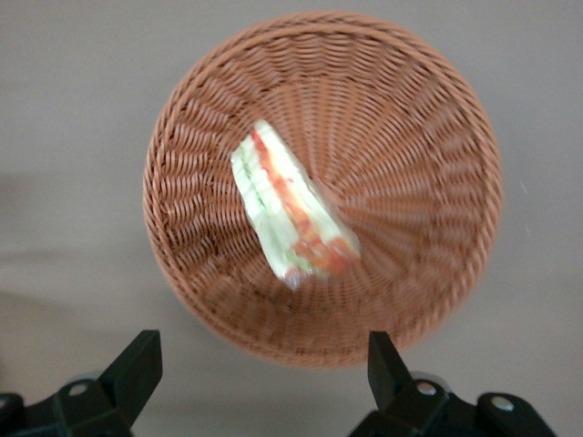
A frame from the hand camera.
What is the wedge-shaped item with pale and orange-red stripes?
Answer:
It looks like a wrapped sandwich.
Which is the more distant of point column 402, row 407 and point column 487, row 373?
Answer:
Between point column 402, row 407 and point column 487, row 373, the object deeper in the scene is point column 487, row 373.
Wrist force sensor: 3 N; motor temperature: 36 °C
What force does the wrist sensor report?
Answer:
3 N
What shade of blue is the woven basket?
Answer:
It's reddish-brown, not blue.
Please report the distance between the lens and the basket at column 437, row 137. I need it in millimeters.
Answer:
By my estimate, the basket at column 437, row 137 is 304 millimeters from the camera.
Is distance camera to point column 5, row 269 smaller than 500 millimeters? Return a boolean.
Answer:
True
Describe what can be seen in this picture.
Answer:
A wrapped sandwich lies in a round wicker basket on a grey surface, with two black gripper fingers at the bottom of the view.
